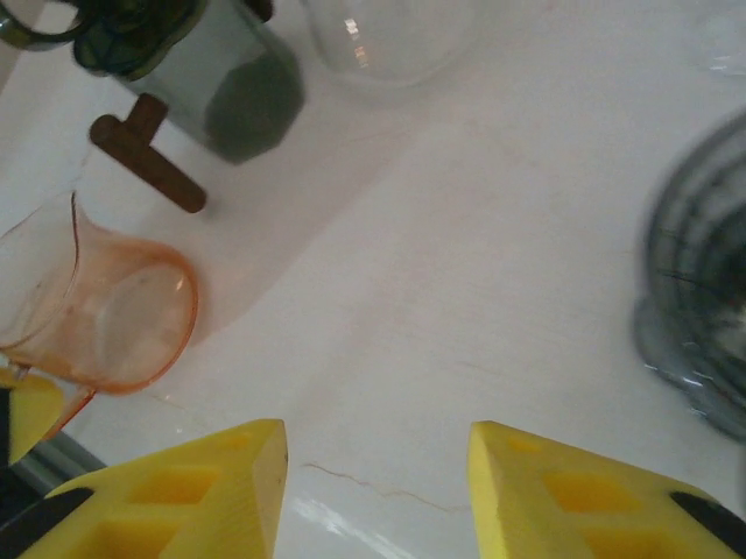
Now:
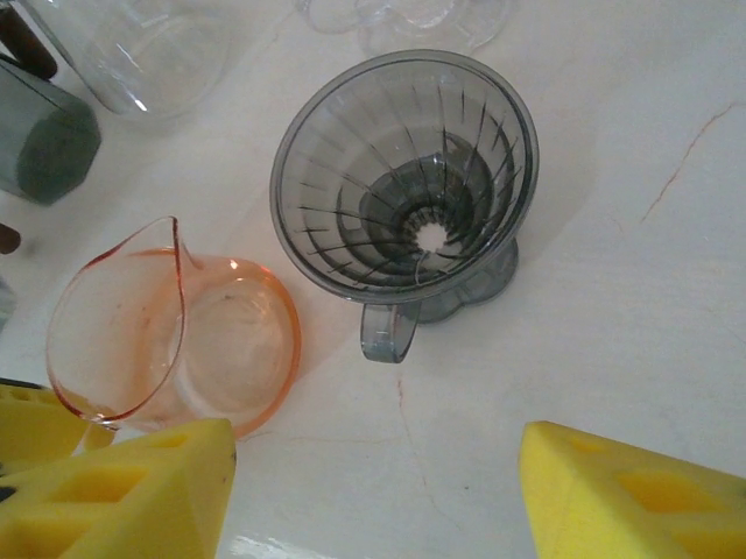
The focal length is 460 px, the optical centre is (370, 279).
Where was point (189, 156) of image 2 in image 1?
[413, 139]
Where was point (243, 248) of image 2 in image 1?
[474, 270]
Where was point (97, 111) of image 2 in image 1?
[307, 64]
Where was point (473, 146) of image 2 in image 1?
out of view
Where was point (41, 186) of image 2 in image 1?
[230, 139]
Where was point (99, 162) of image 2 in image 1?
[300, 126]
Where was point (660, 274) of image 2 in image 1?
out of view
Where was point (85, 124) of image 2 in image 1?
[292, 79]
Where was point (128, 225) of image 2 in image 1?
[327, 207]
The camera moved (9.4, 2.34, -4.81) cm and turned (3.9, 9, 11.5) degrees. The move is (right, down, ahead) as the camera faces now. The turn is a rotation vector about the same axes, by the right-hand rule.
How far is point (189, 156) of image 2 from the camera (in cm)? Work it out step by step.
In image 1: (413, 139)
Lens distortion: small
Without the rotation = (413, 139) rotated by (-3.9, -9, -11.5) degrees = (316, 174)
Parallax in x = 316 − 189 = 127 px
Pixels from centre = 316 − 370 = -54 px
Depth = (focal length × move right − pixels from centre × move ahead) / parallax = (460 × 9.4 − (-54) × (-4.81)) / 127 = (4324 − 259.74) / 127 = 4064.26 / 127 = 32.0 cm
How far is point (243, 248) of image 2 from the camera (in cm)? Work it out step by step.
In image 1: (474, 270)
Lens distortion: small
Without the rotation = (474, 270) rotated by (-3.9, -9, -11.5) degrees = (400, 288)
Parallax in x = 400 − 243 = 157 px
Pixels from centre = 400 − 370 = 30 px
Depth = (focal length × move right − pixels from centre × move ahead) / parallax = (460 × 9.4 − 30 × (-4.81)) / 157 = (4324 − (-144.3)) / 157 = 4468.3 / 157 = 28.5 cm
